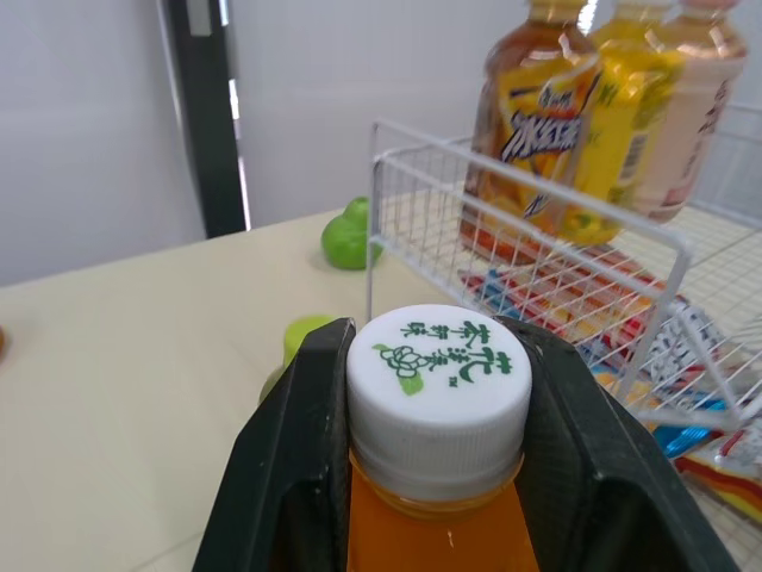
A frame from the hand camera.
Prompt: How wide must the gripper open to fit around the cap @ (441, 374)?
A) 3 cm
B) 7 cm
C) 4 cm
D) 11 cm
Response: A

